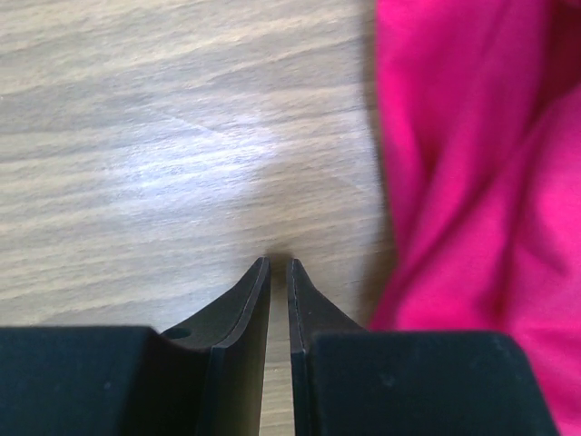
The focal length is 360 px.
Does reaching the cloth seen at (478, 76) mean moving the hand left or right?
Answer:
right
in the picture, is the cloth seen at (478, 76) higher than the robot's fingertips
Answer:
yes
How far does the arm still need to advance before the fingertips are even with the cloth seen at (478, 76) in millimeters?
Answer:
41
